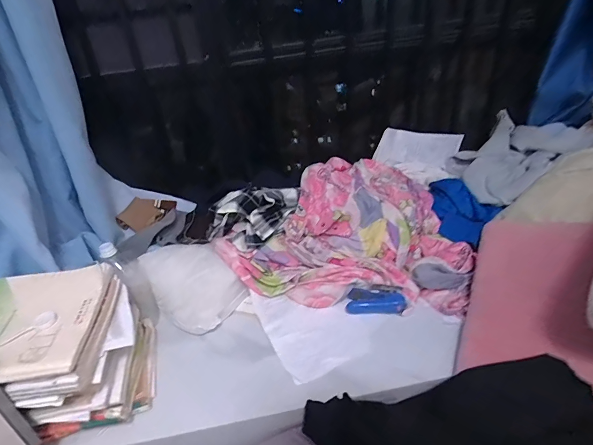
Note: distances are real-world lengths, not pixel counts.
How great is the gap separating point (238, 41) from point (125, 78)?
0.305 metres

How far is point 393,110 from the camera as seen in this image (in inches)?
46.62

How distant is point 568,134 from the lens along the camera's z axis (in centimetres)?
99.2

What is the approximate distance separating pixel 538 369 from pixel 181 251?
27.91 inches

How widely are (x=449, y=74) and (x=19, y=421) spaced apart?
1.224m

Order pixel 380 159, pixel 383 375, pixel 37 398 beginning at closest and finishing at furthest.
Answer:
pixel 37 398
pixel 383 375
pixel 380 159

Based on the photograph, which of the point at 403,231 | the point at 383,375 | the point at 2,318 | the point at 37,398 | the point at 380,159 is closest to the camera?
the point at 37,398

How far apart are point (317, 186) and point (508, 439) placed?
616mm

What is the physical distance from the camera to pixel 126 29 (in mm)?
789

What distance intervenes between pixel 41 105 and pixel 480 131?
1.281 metres

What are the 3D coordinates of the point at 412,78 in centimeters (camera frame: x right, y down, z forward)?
(34.1, -43.0, 108.9)

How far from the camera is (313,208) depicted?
892 mm

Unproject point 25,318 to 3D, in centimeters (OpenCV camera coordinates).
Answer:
(-42.6, 15.1, 52.7)

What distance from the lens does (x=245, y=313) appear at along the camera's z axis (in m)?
0.784

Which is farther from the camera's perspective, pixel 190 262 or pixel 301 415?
pixel 190 262

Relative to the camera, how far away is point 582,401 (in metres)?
0.557

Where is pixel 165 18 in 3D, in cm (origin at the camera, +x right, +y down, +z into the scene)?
(-29.8, -46.0, 78.4)

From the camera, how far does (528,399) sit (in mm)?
565

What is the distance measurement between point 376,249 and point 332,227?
0.119 m

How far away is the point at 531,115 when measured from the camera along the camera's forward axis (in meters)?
1.049

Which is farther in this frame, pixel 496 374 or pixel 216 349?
pixel 216 349

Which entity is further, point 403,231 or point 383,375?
point 403,231

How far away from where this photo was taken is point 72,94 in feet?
2.349
